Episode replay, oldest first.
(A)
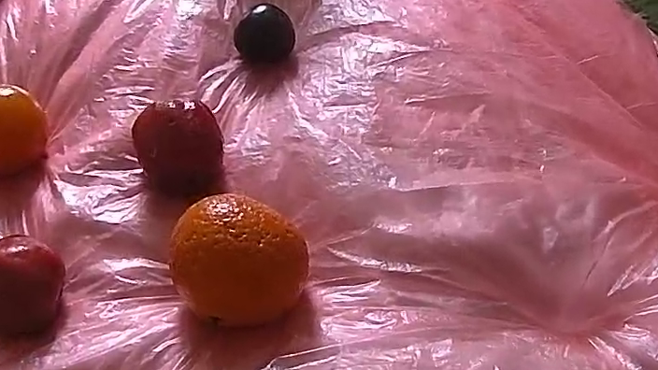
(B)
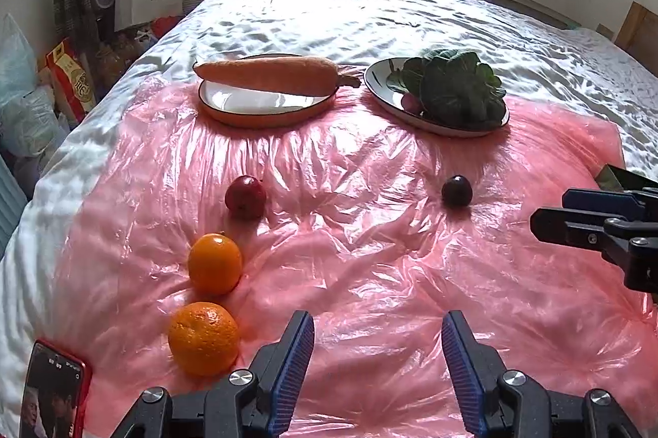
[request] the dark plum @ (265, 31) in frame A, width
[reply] For the dark plum @ (265, 31) in frame A, the width is 2.8 cm.
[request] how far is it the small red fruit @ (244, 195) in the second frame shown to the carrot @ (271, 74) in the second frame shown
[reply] The real-world distance between the small red fruit @ (244, 195) in the second frame shown and the carrot @ (271, 74) in the second frame shown is approximately 17.4 cm.
